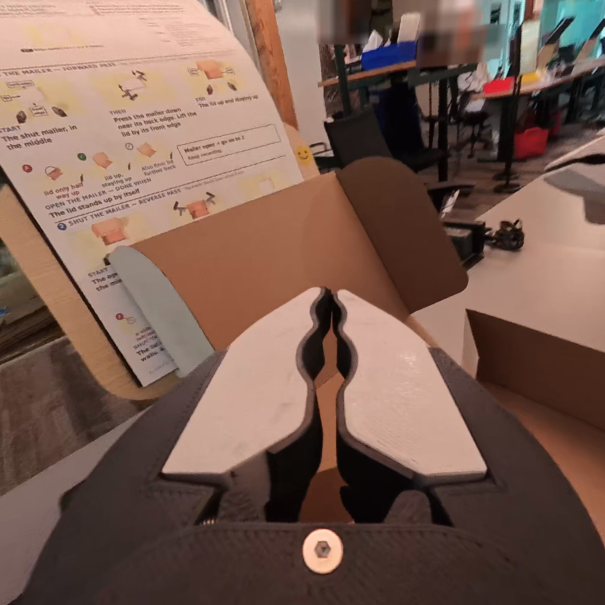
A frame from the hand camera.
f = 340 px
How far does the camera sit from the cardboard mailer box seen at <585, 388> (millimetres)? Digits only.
330
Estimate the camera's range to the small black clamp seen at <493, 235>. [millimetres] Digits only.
734
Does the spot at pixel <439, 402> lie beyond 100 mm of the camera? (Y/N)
N.
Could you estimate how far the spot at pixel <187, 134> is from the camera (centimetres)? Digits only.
38.6
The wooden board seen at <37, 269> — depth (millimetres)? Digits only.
326
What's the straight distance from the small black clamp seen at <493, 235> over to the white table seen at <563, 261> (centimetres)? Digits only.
15.0
